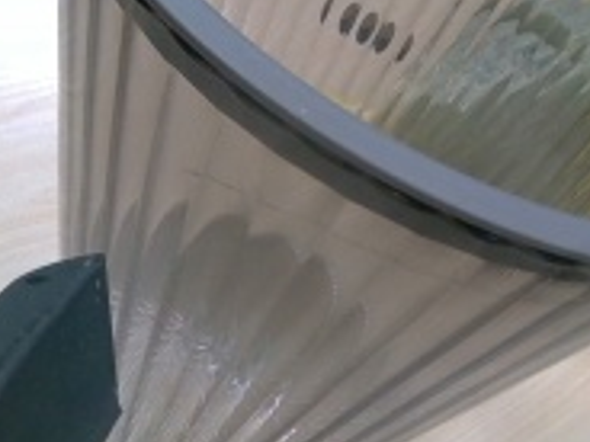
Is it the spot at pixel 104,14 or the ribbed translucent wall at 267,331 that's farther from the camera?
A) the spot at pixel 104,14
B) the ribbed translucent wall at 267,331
B
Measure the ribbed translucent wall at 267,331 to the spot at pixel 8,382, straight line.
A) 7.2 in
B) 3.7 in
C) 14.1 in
B
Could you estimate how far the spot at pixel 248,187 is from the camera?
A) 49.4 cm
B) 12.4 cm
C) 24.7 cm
B
